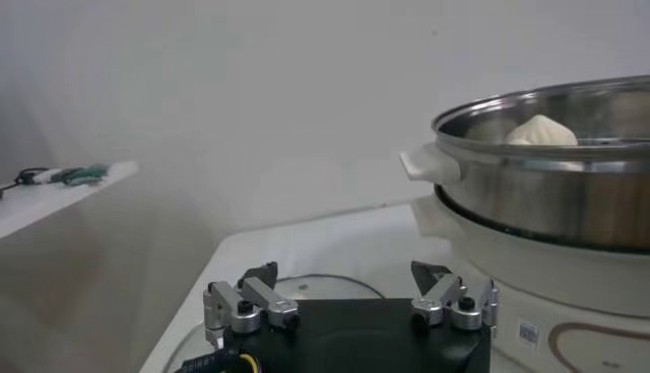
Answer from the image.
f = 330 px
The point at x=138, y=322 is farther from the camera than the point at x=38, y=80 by 19 cm.
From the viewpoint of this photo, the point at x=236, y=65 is 62 cm away.
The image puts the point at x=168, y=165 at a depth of 69 cm.
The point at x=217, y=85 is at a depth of 64 cm.
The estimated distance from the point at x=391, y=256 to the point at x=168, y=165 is 49 cm.
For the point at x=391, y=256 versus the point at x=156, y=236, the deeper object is the point at x=156, y=236.
